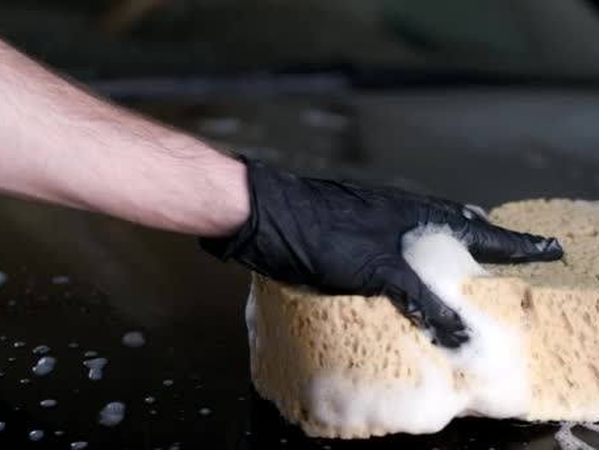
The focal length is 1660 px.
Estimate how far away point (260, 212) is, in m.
0.792
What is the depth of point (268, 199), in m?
0.795
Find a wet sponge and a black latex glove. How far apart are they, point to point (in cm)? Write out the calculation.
Wet sponge: at (519, 326), depth ≈ 82.2 cm
Black latex glove: at (361, 242), depth ≈ 79.6 cm
Gap in the image plane ≈ 8.9 cm
Depth gap = 82.2 − 79.6 = 2.6 cm
Distance = √(gap in the image plane² + depth gap²) = √(8.9² + 2.6²) = 9.3 cm
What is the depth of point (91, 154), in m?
0.781
